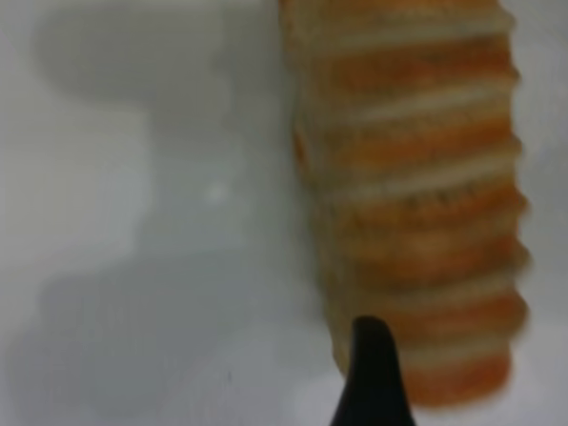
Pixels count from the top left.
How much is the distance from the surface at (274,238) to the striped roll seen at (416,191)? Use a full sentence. The real-world distance between the surface at (274,238) and the striped roll seen at (416,191) is approximately 2.2 inches.
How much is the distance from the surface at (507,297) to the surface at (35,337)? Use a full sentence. The real-world distance between the surface at (507,297) and the surface at (35,337) is approximately 5.6 inches.
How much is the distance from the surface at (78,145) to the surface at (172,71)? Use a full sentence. The real-world distance between the surface at (78,145) and the surface at (172,71) is approximately 1.4 inches.
